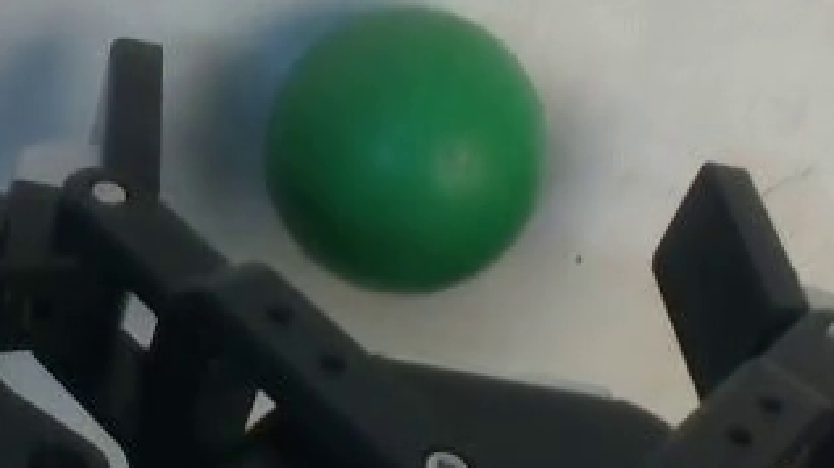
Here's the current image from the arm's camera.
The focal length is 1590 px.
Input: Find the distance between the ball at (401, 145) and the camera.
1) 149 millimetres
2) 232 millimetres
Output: 2) 232 millimetres
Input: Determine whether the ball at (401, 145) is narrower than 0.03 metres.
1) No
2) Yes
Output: 1) No
